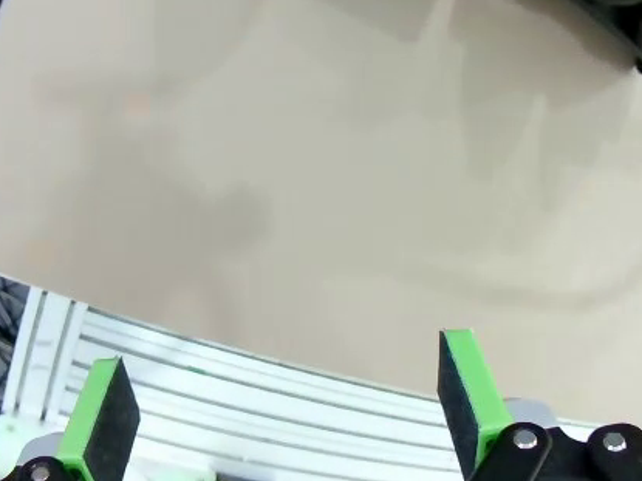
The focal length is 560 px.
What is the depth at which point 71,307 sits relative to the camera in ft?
1.696

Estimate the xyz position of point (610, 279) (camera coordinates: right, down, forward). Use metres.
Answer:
(0.296, 0.043, 0.524)

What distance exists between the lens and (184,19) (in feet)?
1.202

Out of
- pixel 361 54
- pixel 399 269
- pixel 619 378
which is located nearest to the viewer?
pixel 361 54

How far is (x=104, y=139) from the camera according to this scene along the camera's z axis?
0.366 m

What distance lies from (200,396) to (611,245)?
45.1 cm

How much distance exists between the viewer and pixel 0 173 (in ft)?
1.142

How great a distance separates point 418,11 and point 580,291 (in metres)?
0.309

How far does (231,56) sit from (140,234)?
0.143 meters

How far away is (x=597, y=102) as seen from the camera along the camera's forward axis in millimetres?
482

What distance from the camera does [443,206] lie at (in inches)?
17.75

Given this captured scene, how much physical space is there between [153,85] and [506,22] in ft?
0.972

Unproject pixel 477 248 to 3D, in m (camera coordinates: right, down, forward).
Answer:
(0.133, 0.008, 0.468)

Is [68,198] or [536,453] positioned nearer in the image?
[536,453]

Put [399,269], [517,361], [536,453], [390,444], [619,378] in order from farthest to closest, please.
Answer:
[390,444], [619,378], [517,361], [399,269], [536,453]

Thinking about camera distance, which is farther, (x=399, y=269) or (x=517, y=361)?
(x=517, y=361)

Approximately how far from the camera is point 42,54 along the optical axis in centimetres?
34.2

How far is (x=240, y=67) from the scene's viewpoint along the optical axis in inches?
15.13

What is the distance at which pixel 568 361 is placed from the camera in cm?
52.6

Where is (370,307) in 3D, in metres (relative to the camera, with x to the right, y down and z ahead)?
(0.040, 0.053, 0.448)

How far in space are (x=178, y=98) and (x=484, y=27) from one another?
0.257m

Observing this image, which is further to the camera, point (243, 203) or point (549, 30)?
point (549, 30)

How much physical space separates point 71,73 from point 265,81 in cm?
13.9
